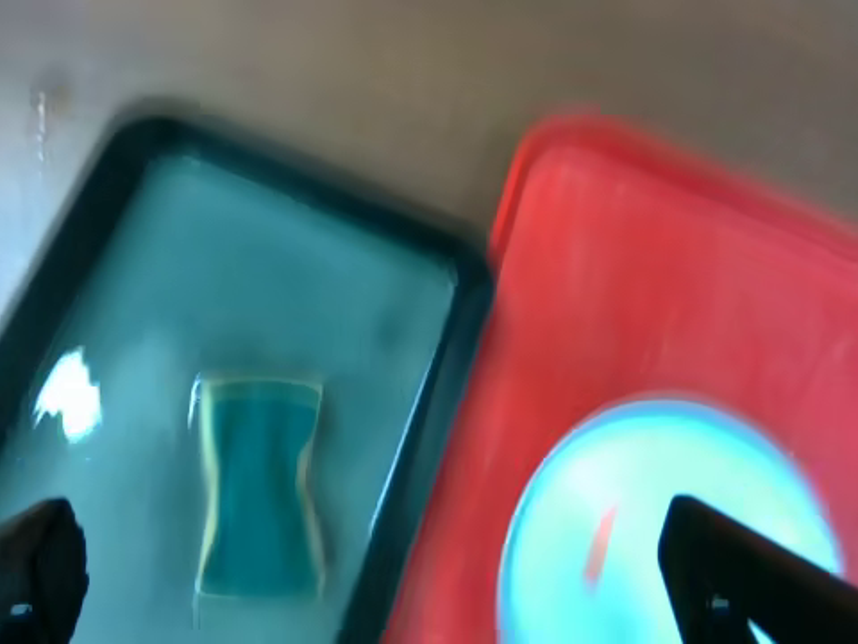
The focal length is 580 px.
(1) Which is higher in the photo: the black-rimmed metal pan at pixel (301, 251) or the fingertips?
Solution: the black-rimmed metal pan at pixel (301, 251)
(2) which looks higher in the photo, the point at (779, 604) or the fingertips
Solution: the fingertips
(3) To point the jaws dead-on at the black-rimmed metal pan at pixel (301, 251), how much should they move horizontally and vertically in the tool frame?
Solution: left 1.4 inches; down 1.0 inches
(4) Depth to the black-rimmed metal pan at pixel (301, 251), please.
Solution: ~11.6 inches
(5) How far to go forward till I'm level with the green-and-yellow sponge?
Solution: ~5.2 inches
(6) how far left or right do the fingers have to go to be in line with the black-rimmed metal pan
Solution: left 1.4 inches
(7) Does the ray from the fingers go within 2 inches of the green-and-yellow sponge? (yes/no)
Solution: no
